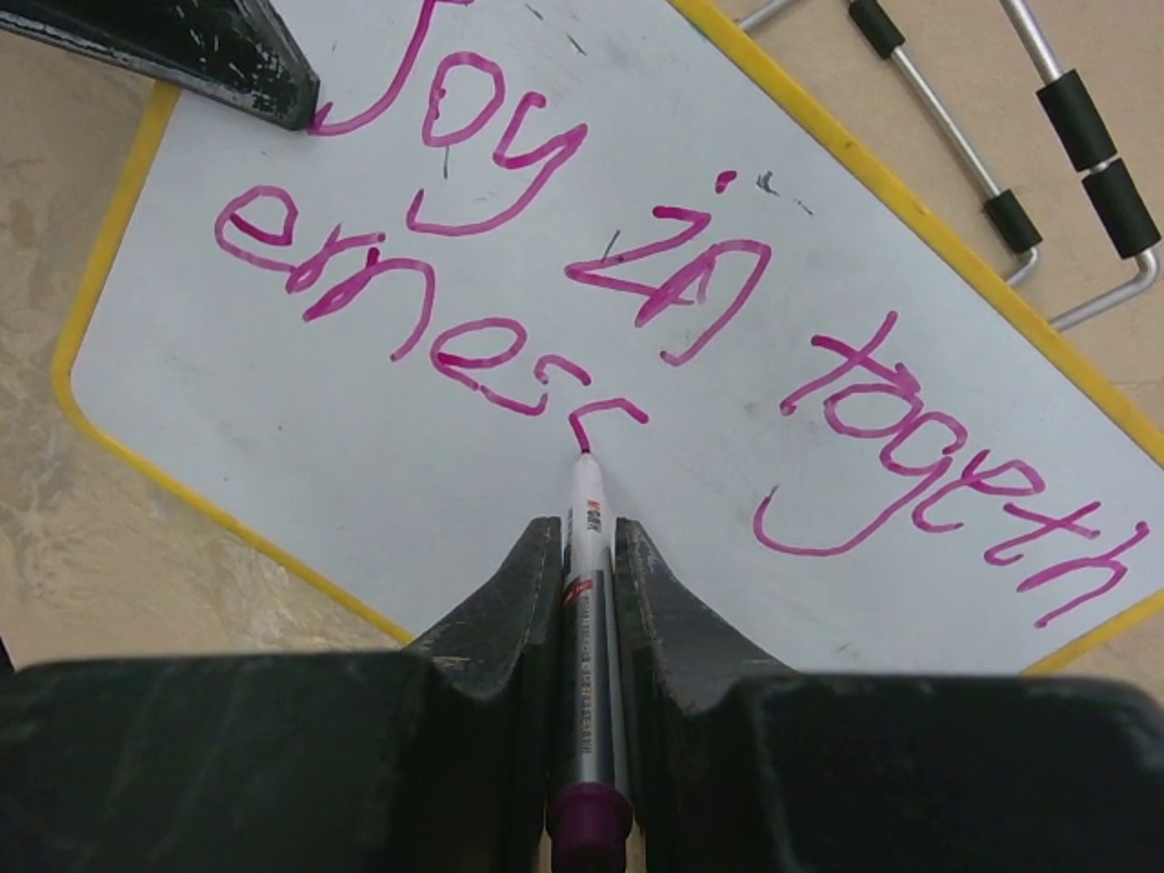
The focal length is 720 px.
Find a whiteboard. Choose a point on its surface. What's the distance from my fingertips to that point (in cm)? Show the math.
Where the fingertips would meet: pixel (590, 534), depth ~ 14.9 cm
Whiteboard: pixel (548, 235), depth ~ 17.6 cm
Forward = object depth - fingertip depth = 17.6 - 14.9 = 2.7 cm
Right of the fingertips ~ -1.1 cm
Down from the fingertips ~ -7.0 cm
Straight-line distance = sqrt(forward**2 + right**2 + down**2) = sqrt(2.7**2 + (-1.1)**2 + (-7.0)**2) = 7.6 cm
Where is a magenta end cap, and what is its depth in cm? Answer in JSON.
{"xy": [588, 817], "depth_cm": 7.4}
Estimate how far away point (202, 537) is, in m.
0.28
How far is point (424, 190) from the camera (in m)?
0.17
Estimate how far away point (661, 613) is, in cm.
9.3
